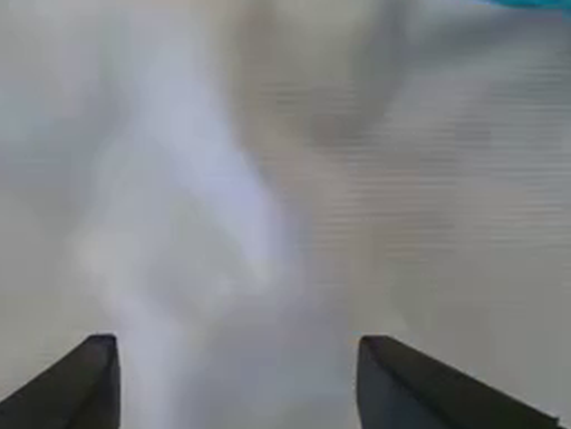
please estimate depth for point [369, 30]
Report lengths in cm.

13.2

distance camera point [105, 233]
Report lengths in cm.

13.4

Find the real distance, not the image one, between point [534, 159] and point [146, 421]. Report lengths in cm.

8.9

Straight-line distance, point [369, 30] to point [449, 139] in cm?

2.6

